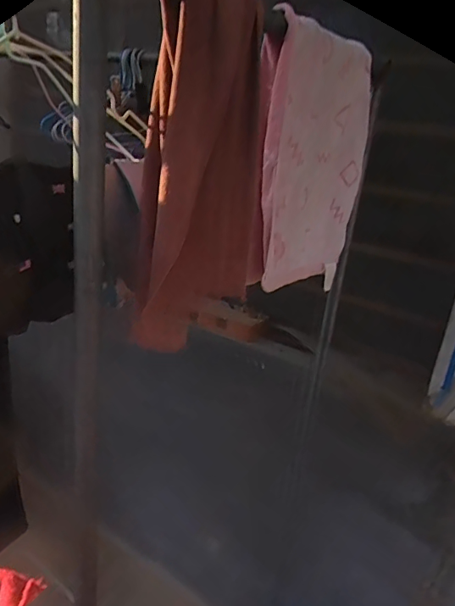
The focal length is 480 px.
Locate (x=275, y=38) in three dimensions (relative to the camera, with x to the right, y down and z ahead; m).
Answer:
(0.057, -0.310, 0.565)

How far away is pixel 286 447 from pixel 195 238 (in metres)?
0.951

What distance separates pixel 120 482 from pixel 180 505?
23.2cm

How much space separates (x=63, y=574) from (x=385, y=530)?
1152 mm

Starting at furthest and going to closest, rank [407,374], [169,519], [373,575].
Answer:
[169,519] > [373,575] > [407,374]

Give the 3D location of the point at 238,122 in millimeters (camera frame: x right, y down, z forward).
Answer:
(11, -188, 503)

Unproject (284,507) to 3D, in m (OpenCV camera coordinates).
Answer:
(0.166, 0.599, 1.412)

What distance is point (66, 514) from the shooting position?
5.633 ft

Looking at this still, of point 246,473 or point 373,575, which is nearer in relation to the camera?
point 373,575

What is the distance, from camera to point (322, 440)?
1231 millimetres

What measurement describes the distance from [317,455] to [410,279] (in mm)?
513

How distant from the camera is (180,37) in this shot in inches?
16.61

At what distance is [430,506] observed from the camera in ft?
3.603

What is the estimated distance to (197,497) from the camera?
1584 millimetres

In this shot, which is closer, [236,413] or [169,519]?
[236,413]

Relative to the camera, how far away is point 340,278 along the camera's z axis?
89.1cm

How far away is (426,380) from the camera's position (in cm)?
108.6

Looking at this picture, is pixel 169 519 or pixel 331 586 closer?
pixel 331 586

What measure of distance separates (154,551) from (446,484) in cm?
110.7

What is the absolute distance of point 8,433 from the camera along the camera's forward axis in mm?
1014

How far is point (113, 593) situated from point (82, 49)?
186.8cm

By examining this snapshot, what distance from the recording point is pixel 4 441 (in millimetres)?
1015

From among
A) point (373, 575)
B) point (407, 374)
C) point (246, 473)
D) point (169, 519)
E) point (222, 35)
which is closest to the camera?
point (222, 35)
